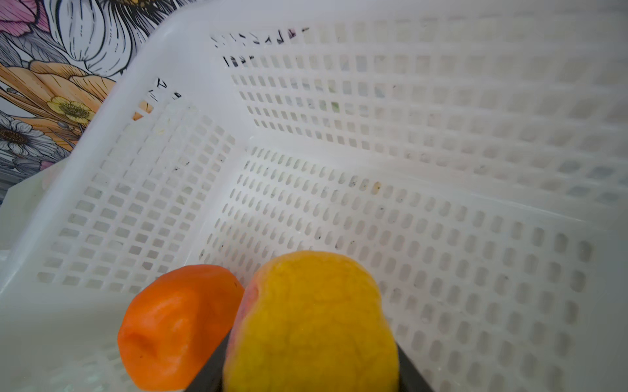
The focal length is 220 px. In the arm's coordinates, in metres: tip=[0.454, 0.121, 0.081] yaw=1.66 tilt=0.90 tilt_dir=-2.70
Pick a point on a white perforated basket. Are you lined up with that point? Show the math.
White perforated basket: pixel (410, 136)
Going straight down, the gripper lands at: (343, 319)
Gap right in the picture ≈ 0.058 m
Gap up in the picture ≈ 0.102 m
Picture right, in the arm's axes = (cos(yaw), sin(yaw)) = (cos(1.66), sin(1.66)) = (-0.089, 0.996)
Picture up, in the arm's axes = (-sin(yaw), cos(yaw)) = (-0.996, -0.089)
Move = gap right × picture right + gap up × picture up = 0.058 × (-0.089, 0.996) + 0.102 × (-0.996, -0.089) = (-0.107, 0.049) m
Target = tip + move = (0.454, 0.121) + (-0.107, 0.049) = (0.347, 0.170) m
Length of the move = √((-0.107)² + 0.049²) = 0.118 m
Lined up (within 0.02 m)? 0.118 ≥ 0.02, so no
